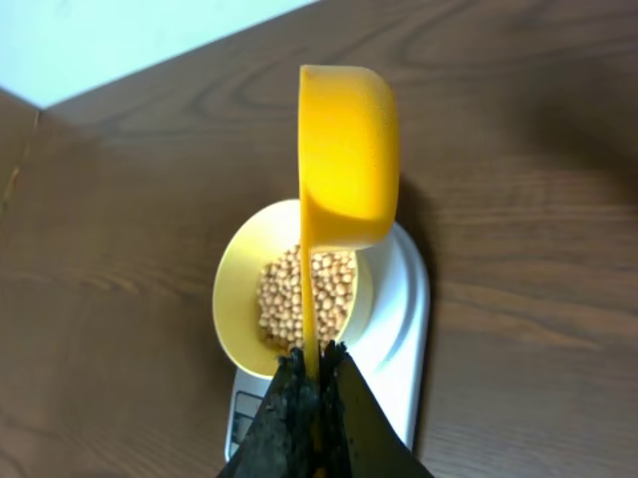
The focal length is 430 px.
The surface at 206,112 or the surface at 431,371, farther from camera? surface at 206,112
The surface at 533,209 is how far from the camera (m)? 0.294
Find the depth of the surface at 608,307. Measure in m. 0.256
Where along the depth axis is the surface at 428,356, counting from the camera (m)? 0.302
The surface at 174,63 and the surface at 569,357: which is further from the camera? surface at 174,63
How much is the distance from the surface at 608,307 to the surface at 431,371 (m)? 0.113
